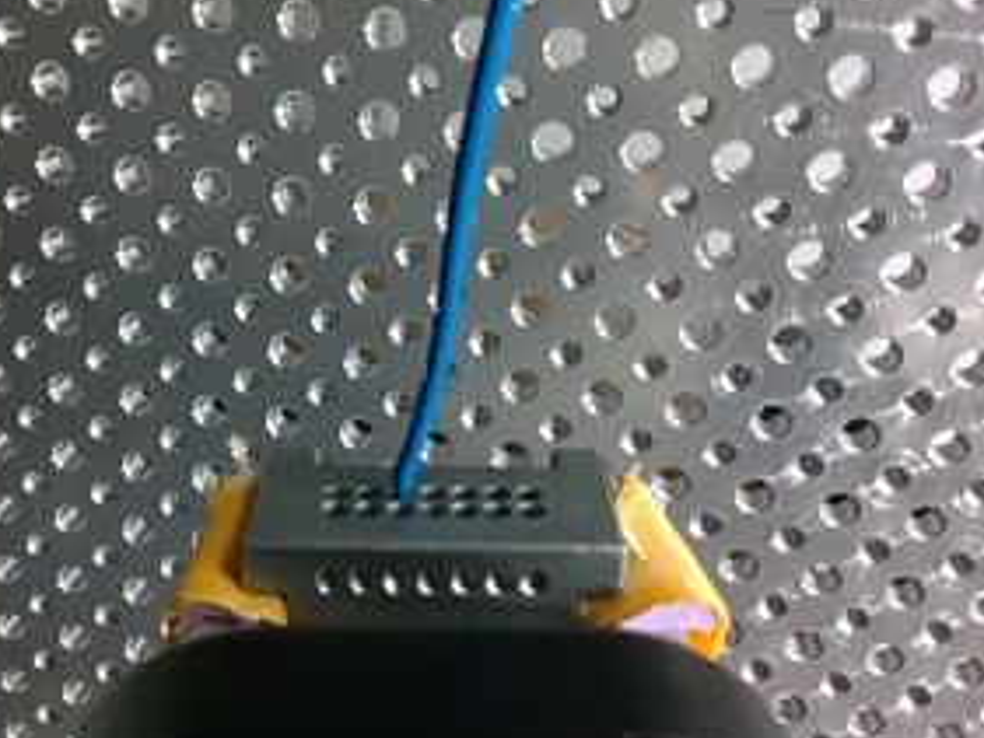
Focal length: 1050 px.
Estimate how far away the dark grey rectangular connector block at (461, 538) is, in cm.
11.5
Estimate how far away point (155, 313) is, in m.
0.270
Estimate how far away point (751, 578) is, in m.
0.268
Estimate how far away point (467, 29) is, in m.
0.231
